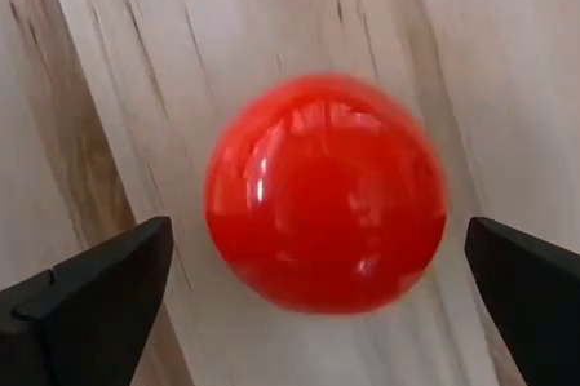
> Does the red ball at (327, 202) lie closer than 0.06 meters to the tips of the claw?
yes
